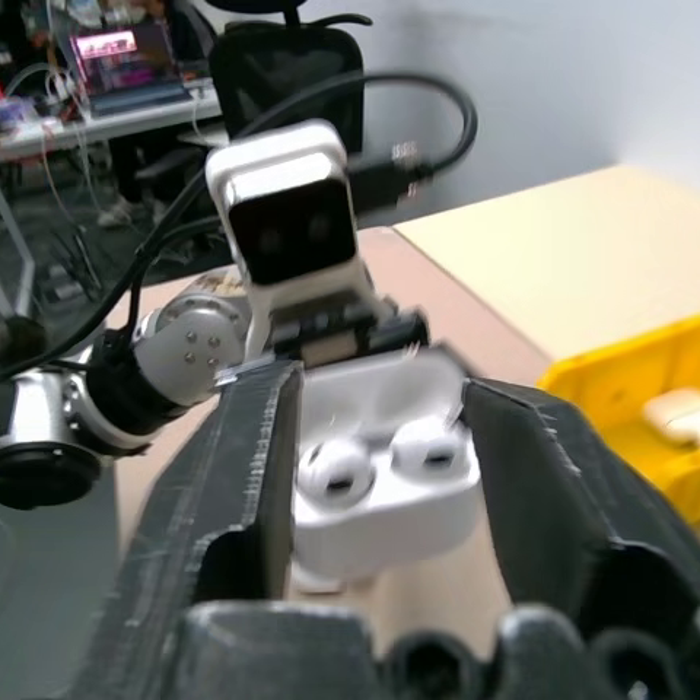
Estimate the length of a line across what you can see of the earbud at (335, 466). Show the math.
Real span ≈ 1.7 cm
Edges: (335, 439), (335, 506)
Apparent span = 506 - 439 = 67 px
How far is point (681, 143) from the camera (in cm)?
76.5
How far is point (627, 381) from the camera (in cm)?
40.3
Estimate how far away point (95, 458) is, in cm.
32.7
